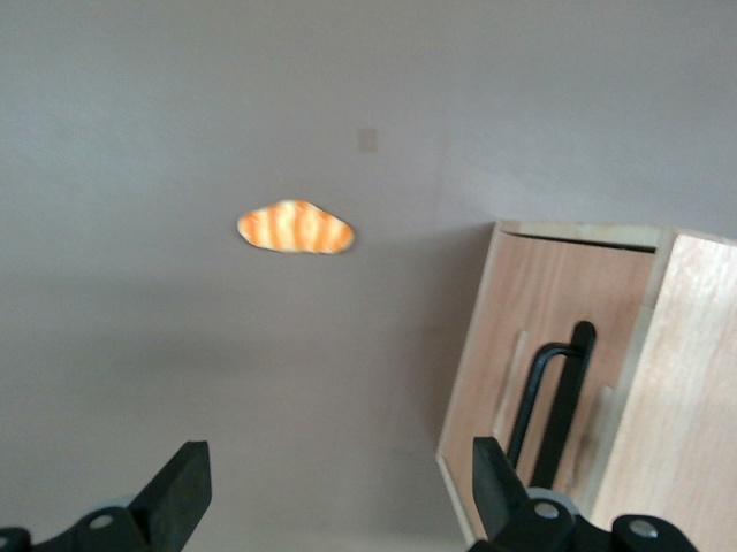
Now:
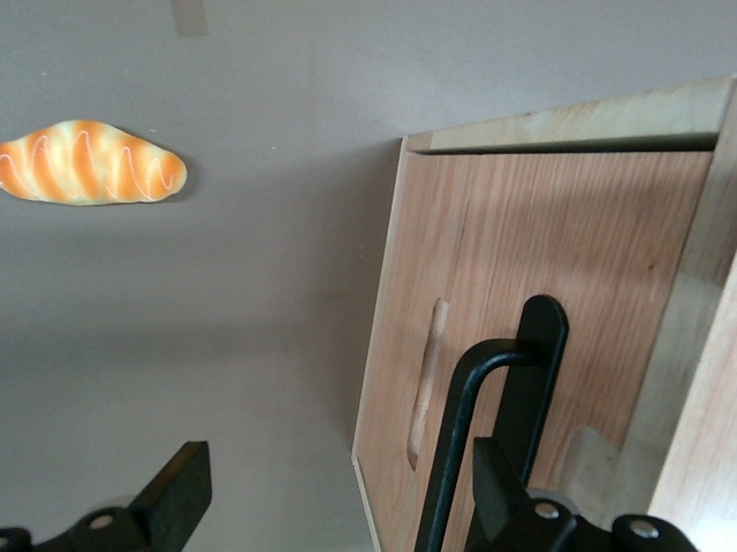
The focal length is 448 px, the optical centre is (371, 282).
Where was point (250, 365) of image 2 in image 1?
[372, 373]
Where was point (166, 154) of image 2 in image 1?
[342, 224]
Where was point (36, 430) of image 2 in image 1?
[226, 400]
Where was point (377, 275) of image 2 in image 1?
[470, 317]
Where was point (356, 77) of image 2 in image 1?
[468, 180]
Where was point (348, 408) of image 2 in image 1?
[438, 417]
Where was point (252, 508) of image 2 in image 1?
[358, 487]
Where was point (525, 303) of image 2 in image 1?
[574, 325]
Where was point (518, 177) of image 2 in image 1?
[574, 256]
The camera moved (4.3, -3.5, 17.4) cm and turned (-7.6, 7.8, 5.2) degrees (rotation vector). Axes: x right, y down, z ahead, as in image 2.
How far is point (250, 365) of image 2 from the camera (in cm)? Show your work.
In image 1: (372, 373)
Lens distortion: small
Corrected for the turn = (372, 373) rotated by (7.6, -7.8, -5.2) degrees = (317, 315)
Disparity in x = 317 - 250 = 67 px
Pixels from centre = 317 - 371 = -54 px
Depth = (focal length * move right - pixels from centre * move ahead) / disparity = (448 * 4.3 - (-54) * 17.4) / 67 = (1926.4 - (-939.6)) / 67 = 2866 / 67 = 42.8 cm
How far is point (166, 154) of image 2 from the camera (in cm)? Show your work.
In image 1: (342, 224)
Lens distortion: small
Corrected for the turn = (342, 224) rotated by (7.6, -7.8, -5.2) degrees = (270, 166)
Disparity in x = 270 - 166 = 104 px
Pixels from centre = 270 - 371 = -101 px
Depth = (focal length * move right - pixels from centre * move ahead) / disparity = (448 * 4.3 - (-101) * 17.4) / 104 = (1926.4 - (-1757.4)) / 104 = 3683.8 / 104 = 35.4 cm
